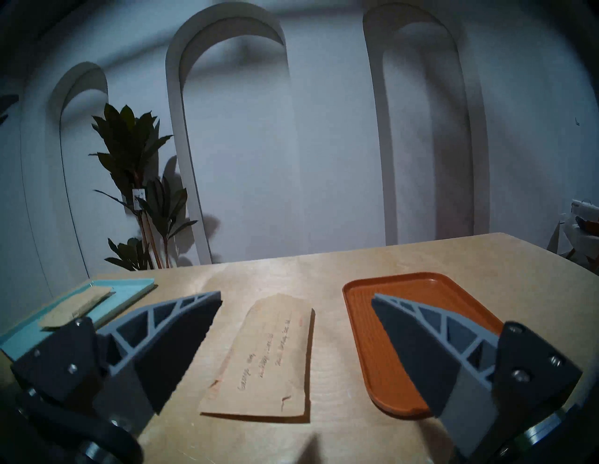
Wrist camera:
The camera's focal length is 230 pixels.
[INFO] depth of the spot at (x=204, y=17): 1.28 m
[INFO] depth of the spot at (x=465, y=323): 0.07 m
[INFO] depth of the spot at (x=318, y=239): 1.51 m
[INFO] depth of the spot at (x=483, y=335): 0.06 m
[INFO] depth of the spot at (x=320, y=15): 1.21 m
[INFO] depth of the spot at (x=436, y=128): 1.52 m
